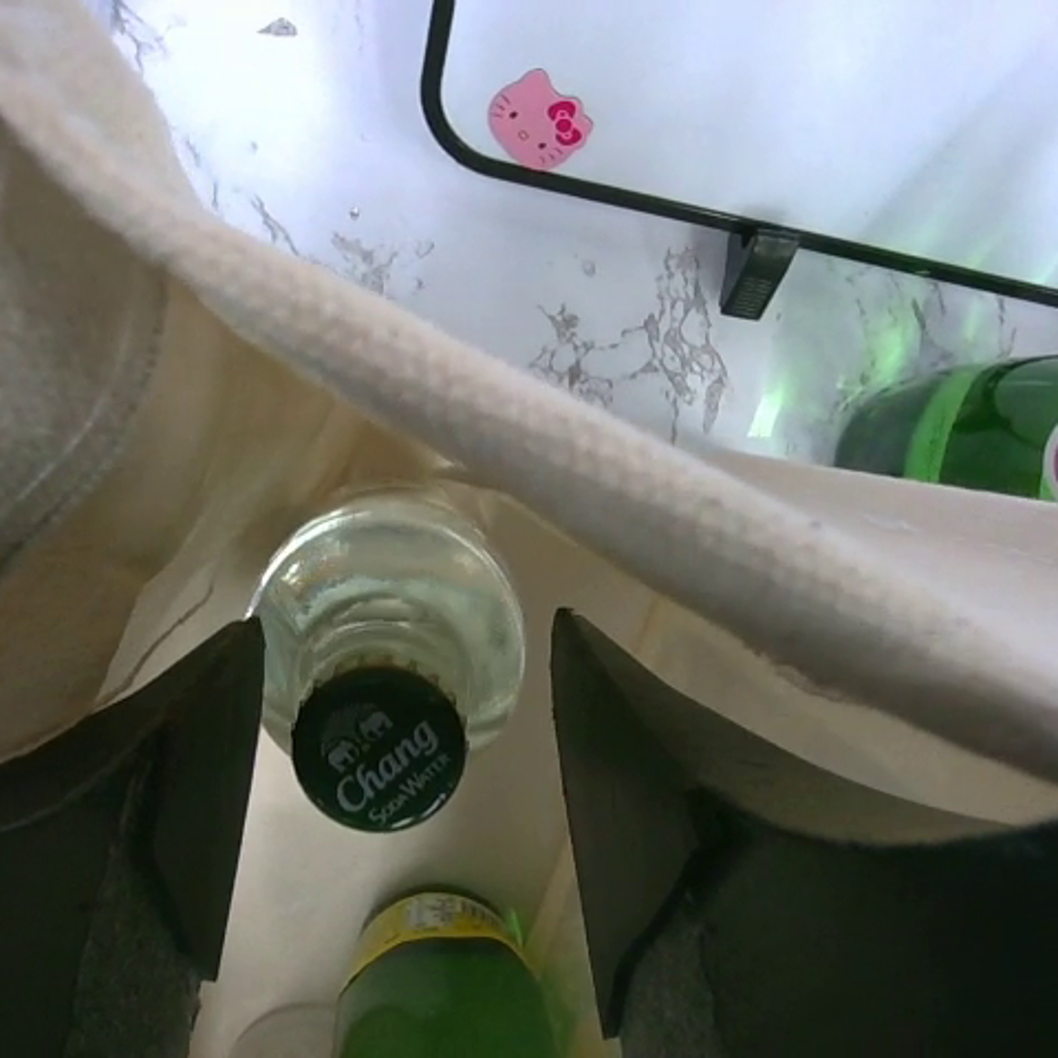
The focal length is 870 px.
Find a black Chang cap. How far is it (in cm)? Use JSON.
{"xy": [384, 750], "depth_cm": 13.0}
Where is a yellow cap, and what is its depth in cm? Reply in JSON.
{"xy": [437, 913], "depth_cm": 28.7}
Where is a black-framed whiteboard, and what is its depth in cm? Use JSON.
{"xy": [754, 111], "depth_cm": 23.4}
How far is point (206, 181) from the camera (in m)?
0.281
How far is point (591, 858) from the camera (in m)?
0.116
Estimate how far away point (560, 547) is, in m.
0.292
